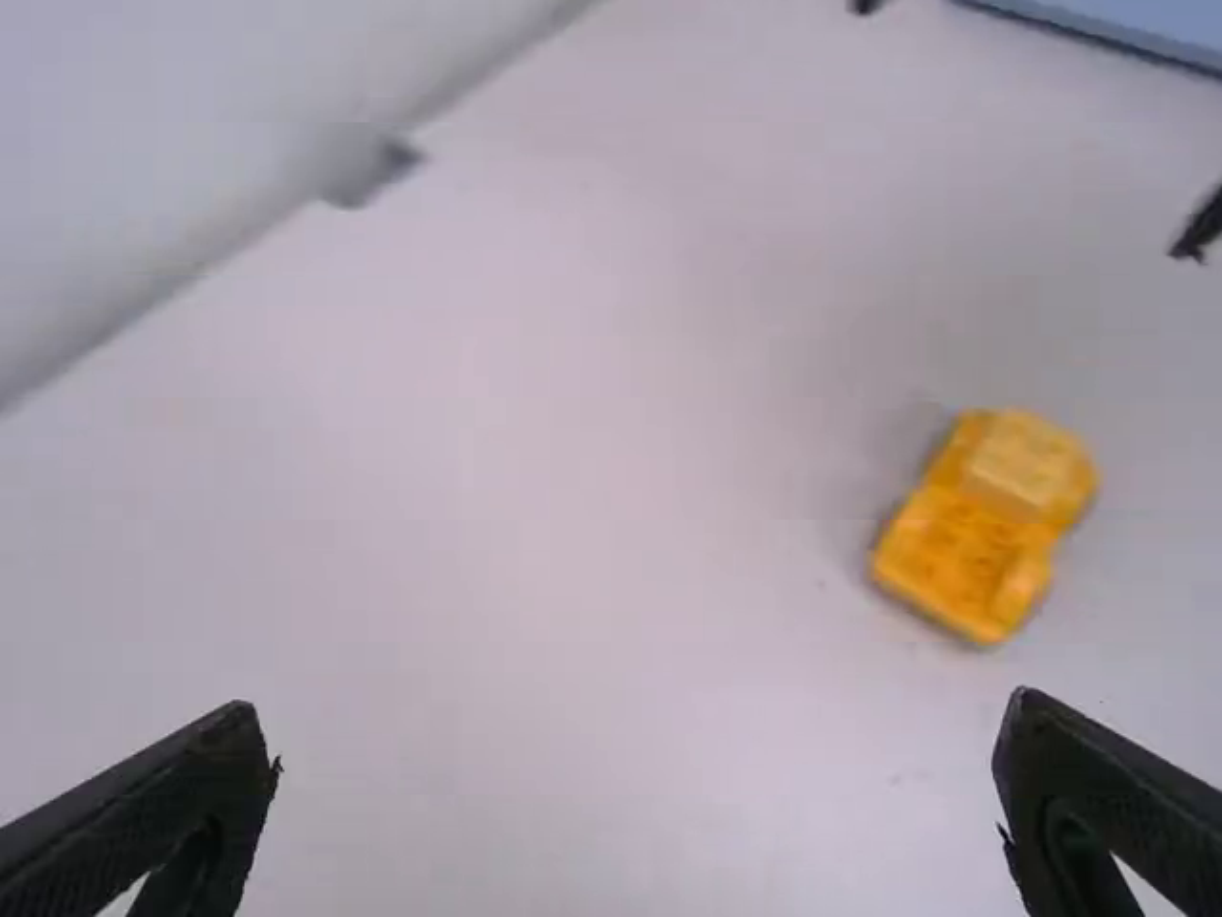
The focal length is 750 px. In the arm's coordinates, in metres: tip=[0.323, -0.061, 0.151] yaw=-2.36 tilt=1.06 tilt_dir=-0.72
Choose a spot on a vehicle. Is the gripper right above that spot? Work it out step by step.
Vehicle: at (976, 524)
Spot straight below the gripper: (698, 882)
Gap right in the picture: about 0.114 m
Gap up in the picture: about 0.118 m
Picture right, in the arm's axes = (cos(yaw), sin(yaw)) = (cos(-2.36), sin(-2.36)) = (-0.710, -0.704)
Picture up, in the arm's axes = (-sin(yaw), cos(yaw)) = (0.704, -0.710)
Move = gap right * picture right + gap up * picture up = 0.114 * (-0.710, -0.704) + 0.118 * (0.704, -0.710) = (0.002, -0.164) m
Goal = tip + move = (0.323, -0.061) + (0.002, -0.164) = (0.325, -0.225) m
Length of the move = sqrt(0.002^2 + (-0.164)^2) = 0.164 m
Lined up (within 0.02 m)? 0.164 >= 0.02, so no
